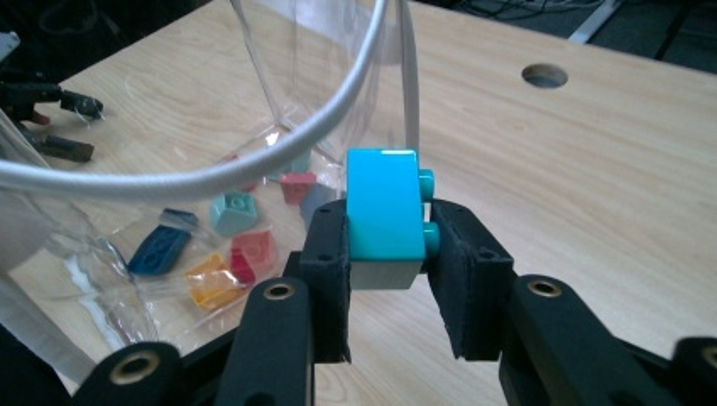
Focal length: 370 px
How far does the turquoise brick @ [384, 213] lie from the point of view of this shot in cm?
9.7 centimetres.
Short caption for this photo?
Robot gripper holding a toy brick
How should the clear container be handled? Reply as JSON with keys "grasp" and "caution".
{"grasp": "pinch the pale rim", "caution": "keep it upright so the contents don't spill"}
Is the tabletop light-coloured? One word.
Yes
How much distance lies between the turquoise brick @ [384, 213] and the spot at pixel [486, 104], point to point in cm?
34.8 centimetres.
